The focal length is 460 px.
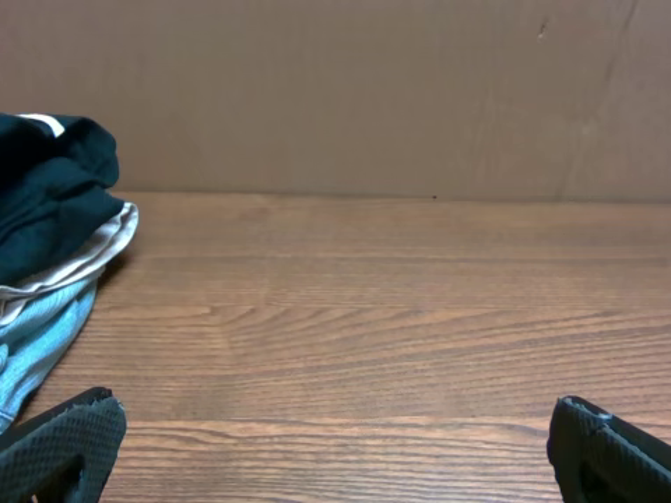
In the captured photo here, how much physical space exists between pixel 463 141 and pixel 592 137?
0.559 feet

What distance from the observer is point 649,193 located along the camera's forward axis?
642 millimetres

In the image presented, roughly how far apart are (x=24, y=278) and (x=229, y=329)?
151mm

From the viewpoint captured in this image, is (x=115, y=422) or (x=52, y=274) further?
(x=52, y=274)

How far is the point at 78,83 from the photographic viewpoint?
20.98 inches

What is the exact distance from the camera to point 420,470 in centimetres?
27.1

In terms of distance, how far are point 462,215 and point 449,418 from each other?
0.334 m

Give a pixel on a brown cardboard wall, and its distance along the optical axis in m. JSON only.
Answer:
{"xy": [378, 84], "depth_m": 0.540}

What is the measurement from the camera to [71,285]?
357mm

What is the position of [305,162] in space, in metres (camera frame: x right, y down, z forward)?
(-0.039, -0.117, 0.599)

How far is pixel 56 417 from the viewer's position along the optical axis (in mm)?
76

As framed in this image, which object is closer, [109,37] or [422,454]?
[422,454]

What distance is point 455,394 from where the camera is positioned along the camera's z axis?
1.064 ft

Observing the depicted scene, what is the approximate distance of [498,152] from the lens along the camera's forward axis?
598mm

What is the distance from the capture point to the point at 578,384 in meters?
0.336

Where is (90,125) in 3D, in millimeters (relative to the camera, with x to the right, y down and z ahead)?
(-234, -121, 432)

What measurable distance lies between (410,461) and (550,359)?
0.156 meters

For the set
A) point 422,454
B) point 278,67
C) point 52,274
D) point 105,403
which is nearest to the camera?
point 105,403
